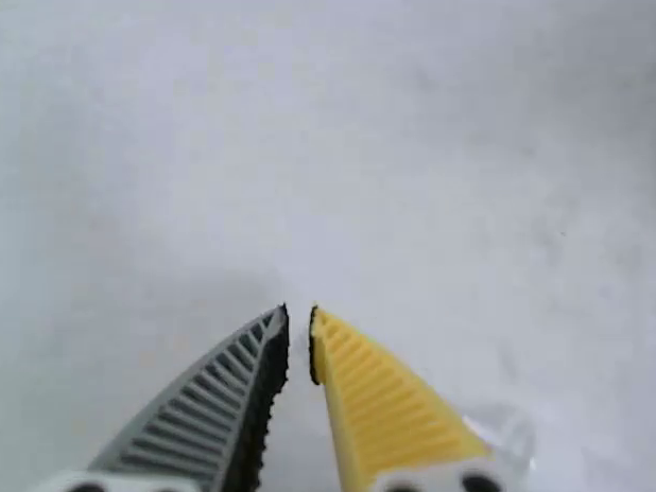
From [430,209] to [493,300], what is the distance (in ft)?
0.11

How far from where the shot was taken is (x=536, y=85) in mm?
127

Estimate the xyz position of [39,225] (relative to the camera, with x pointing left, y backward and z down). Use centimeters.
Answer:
(9.7, -16.1, -0.7)

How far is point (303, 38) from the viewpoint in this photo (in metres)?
0.13

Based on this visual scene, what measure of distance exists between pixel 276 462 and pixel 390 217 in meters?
0.10

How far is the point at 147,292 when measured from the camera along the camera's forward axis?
160 mm

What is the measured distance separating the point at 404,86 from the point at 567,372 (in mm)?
97

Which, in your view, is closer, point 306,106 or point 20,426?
point 306,106

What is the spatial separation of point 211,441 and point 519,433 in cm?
10.6

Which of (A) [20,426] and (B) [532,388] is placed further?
(A) [20,426]

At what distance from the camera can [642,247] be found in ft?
0.43

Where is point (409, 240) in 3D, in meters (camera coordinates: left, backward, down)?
(-0.024, -0.140, -0.002)

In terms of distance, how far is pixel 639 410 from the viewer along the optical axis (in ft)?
0.47

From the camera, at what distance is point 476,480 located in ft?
0.26

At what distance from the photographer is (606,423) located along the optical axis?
5.75 inches

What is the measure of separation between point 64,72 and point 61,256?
2.34 inches

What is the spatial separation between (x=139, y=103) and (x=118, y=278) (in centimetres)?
5.8

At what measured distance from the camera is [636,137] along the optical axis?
0.13m

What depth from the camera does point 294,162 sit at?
14.0 centimetres

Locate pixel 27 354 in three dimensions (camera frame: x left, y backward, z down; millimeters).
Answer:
(111, -176, 40)

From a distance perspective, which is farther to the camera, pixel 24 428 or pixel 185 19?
pixel 24 428
